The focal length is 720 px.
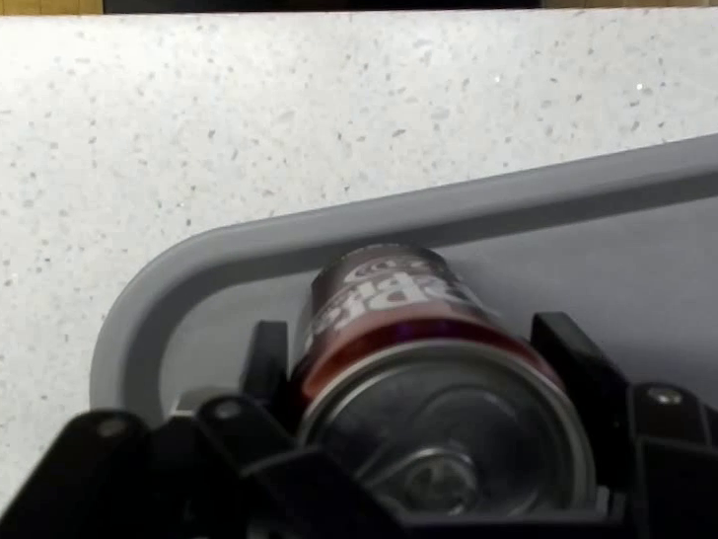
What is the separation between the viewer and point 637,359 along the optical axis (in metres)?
0.26

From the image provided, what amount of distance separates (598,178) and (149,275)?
153mm

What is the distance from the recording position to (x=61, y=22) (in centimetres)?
24.1

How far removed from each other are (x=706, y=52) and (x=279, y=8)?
0.86 metres

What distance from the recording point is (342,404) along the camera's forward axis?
13.3 centimetres

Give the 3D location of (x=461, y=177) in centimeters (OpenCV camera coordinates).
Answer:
(3.4, -3.2, 25.5)

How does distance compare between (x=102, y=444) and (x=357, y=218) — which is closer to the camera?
(x=102, y=444)

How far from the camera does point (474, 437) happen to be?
0.446 feet

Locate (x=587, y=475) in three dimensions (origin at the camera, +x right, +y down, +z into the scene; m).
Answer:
(0.042, 0.038, 0.139)

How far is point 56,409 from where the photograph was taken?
0.820 feet

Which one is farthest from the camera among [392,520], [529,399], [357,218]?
[357,218]

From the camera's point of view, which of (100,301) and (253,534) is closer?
(253,534)

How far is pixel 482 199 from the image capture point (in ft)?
0.81

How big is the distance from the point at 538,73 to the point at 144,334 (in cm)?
16.1

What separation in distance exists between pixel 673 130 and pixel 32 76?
22.0 cm

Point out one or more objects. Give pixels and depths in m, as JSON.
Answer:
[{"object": "can", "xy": [397, 302], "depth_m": 0.153}, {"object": "tray", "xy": [704, 268], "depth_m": 0.263}]

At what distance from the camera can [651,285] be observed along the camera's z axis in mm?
262

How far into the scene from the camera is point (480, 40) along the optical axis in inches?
10.02
